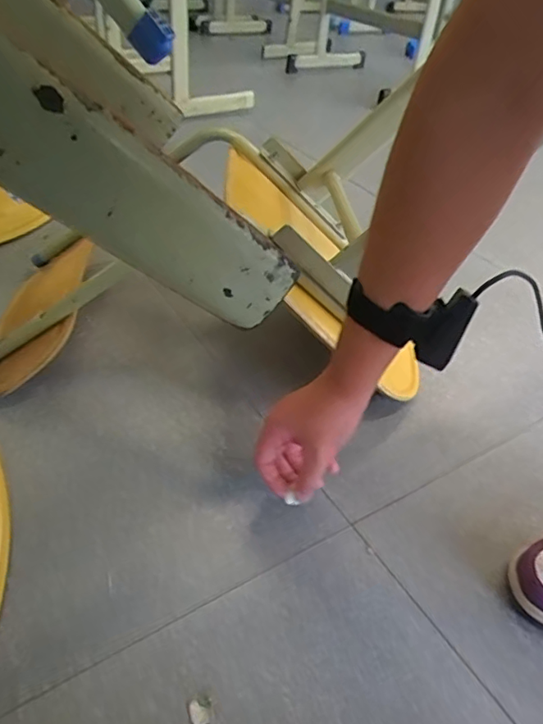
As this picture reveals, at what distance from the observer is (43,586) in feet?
1.610

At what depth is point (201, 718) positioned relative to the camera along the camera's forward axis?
1.377ft

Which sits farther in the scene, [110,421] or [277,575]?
[110,421]

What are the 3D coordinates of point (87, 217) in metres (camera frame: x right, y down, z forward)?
(-0.073, -0.057, 0.214)

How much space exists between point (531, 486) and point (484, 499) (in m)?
0.063

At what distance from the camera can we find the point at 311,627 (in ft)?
1.582

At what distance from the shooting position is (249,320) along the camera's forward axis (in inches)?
11.05

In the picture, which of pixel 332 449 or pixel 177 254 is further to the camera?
pixel 332 449

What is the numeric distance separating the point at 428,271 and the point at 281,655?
0.340 meters

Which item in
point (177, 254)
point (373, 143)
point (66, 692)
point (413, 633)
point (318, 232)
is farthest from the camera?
point (318, 232)

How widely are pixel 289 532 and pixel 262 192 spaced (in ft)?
1.634

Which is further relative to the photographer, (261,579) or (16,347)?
(16,347)

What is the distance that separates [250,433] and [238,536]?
140 millimetres

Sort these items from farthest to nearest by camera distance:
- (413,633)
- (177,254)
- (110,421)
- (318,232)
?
1. (318,232)
2. (110,421)
3. (413,633)
4. (177,254)

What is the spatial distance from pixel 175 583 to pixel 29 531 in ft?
0.523

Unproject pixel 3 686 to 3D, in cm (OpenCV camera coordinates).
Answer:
(-21.3, 25.8, 42.9)

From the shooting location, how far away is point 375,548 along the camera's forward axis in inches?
21.60

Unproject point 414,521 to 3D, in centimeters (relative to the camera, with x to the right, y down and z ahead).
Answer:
(15.2, 17.0, 58.0)

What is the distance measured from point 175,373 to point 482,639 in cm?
46.8

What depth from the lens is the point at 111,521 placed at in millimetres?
546

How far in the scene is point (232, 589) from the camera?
50.1 cm

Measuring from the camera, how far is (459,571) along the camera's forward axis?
1.763 feet

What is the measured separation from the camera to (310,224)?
83.7 cm
